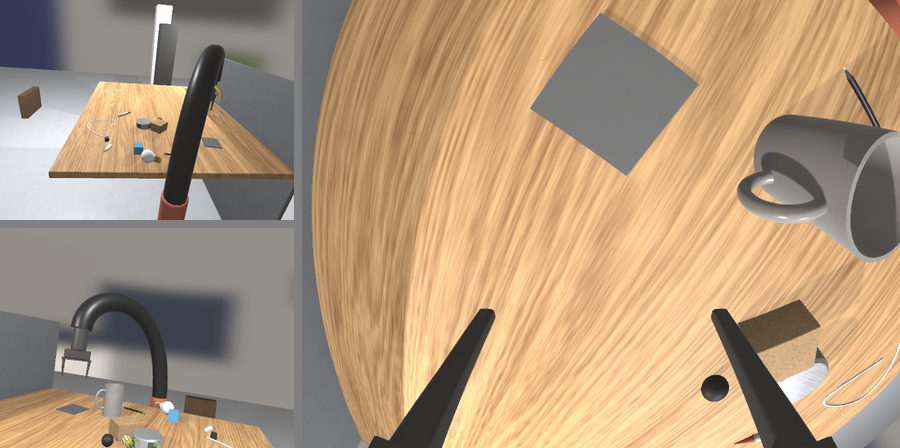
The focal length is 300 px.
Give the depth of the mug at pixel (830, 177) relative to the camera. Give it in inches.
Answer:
Around 4.8in
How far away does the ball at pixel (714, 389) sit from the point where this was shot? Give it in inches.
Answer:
Around 10.9in
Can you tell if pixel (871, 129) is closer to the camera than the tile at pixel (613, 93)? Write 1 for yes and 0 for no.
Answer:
1
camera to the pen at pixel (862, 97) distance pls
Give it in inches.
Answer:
Around 7.0in
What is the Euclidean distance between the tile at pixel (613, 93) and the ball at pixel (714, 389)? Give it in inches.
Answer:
Around 12.1in
